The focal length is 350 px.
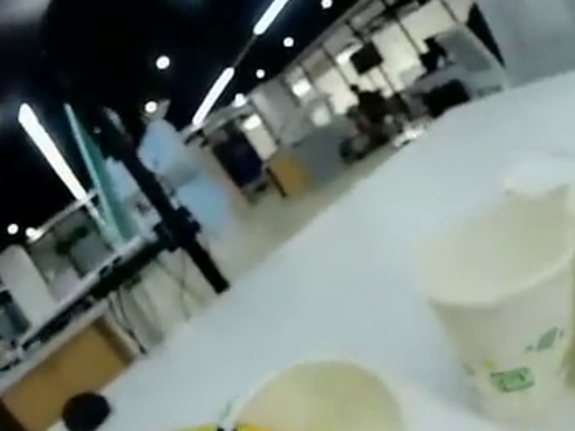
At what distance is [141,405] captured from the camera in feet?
1.082

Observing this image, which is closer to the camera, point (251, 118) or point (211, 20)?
point (211, 20)

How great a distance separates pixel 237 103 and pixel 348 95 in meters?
1.818

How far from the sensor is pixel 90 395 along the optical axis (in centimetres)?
36.0

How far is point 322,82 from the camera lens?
5.670 m

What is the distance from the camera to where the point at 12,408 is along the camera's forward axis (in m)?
1.246

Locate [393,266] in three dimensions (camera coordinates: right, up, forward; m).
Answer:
(0.105, -0.046, 0.334)

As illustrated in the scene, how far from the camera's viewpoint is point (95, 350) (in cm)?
148.4

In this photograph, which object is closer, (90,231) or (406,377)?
(406,377)

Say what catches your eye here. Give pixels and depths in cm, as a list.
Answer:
- tipped paper cup (332, 428): 10.6 cm

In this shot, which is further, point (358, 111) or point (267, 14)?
point (358, 111)

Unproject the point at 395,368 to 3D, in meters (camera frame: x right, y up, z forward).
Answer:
(0.073, -0.094, 0.204)

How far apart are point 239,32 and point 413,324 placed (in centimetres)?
527.3

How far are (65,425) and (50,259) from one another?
5905 millimetres

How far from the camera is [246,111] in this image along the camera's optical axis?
557.7 cm

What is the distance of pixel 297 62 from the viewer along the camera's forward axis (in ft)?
18.877

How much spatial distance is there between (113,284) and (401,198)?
1.464 feet

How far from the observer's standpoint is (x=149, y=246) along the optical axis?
0.524 metres
